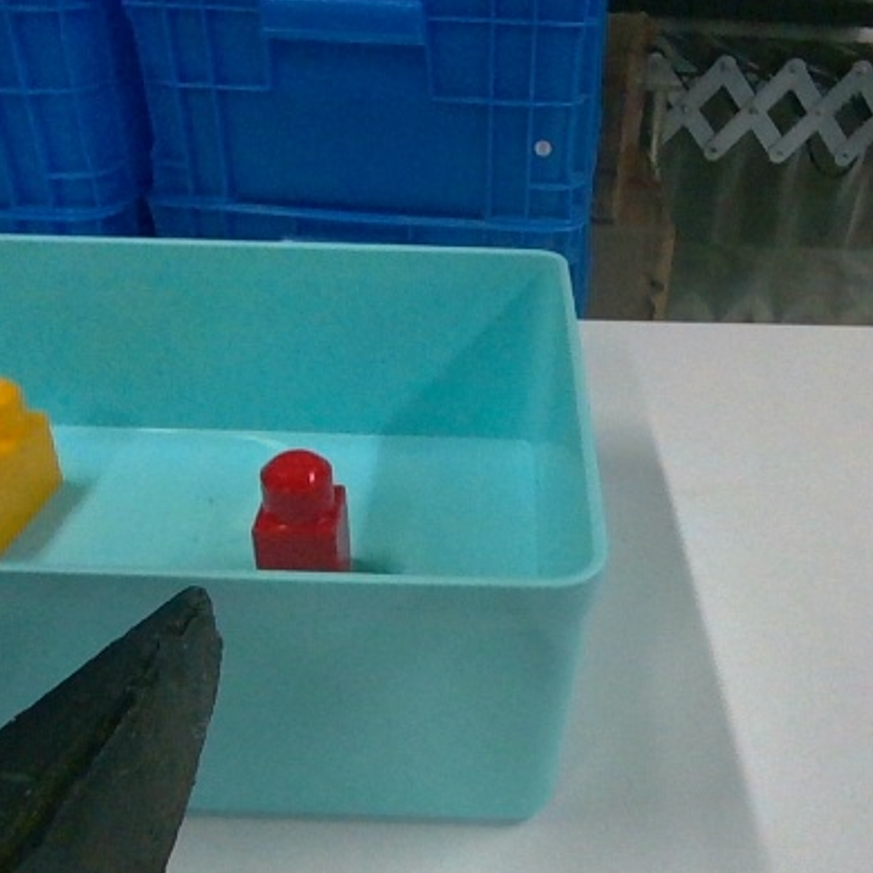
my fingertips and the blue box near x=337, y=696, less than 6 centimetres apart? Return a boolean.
False
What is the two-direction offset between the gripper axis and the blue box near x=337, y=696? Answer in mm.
52 millimetres left; 103 millimetres down
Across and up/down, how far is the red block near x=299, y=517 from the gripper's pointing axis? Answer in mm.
84 millimetres left; 116 millimetres down
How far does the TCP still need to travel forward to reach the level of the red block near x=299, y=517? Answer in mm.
Approximately 183 millimetres
